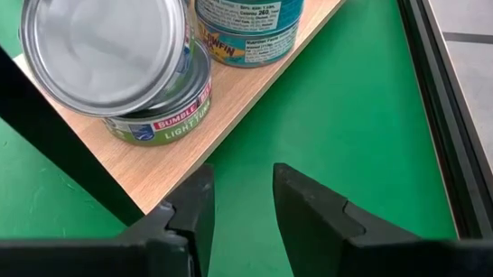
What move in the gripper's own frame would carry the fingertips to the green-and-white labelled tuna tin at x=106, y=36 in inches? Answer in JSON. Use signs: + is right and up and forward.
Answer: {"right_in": -2.6, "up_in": 1.9, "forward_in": 2.5}
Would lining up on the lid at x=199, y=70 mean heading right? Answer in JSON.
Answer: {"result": false}
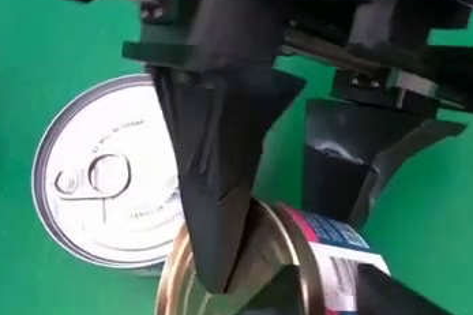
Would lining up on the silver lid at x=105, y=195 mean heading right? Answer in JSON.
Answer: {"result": false}
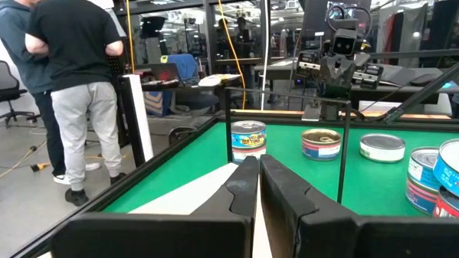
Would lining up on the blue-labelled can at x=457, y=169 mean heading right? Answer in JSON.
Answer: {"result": true}
